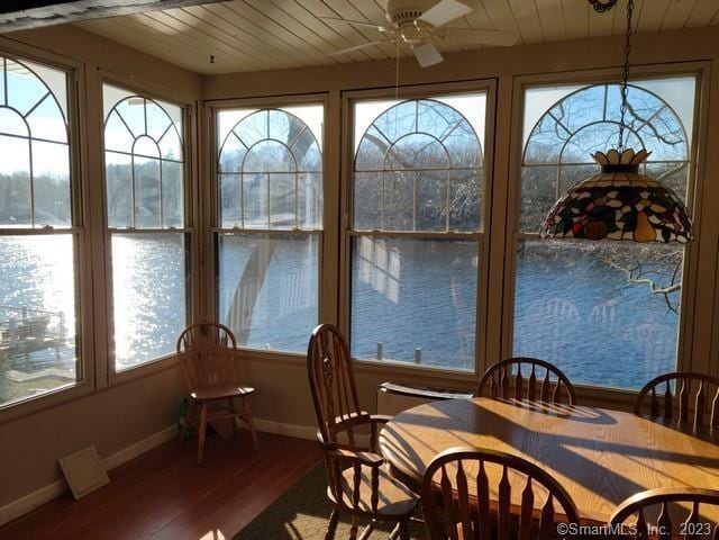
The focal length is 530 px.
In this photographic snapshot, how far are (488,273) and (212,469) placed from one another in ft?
6.92

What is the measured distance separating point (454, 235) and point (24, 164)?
245cm

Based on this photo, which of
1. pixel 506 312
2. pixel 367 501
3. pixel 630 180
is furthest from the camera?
pixel 506 312

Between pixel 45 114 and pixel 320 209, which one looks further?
pixel 320 209

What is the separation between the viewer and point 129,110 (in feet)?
11.1

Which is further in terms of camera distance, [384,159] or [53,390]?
[384,159]

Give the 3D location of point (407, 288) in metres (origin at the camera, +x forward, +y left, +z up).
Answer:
(3.58, -0.32, -0.12)

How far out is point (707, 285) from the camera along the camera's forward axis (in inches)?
114

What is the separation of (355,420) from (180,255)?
203 cm

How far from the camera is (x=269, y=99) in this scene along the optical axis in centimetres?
379

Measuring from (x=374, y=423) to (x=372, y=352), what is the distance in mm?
1214

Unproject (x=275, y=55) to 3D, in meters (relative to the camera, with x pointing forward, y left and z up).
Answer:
(3.42, 0.54, 1.37)

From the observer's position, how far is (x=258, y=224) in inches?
155

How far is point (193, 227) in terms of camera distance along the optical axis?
3.97 metres

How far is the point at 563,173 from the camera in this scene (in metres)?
3.14

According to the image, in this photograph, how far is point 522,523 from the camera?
4.52 feet

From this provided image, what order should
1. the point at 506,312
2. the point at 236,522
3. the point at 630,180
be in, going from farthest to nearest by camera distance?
the point at 506,312 > the point at 236,522 > the point at 630,180

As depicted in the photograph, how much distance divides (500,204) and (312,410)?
6.28ft

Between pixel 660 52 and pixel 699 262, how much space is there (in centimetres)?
116

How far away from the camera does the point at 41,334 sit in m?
2.90

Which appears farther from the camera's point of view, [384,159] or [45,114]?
[384,159]

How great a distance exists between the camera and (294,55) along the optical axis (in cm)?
341

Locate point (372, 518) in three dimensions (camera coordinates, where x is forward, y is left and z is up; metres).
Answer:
(1.99, -0.05, -0.92)
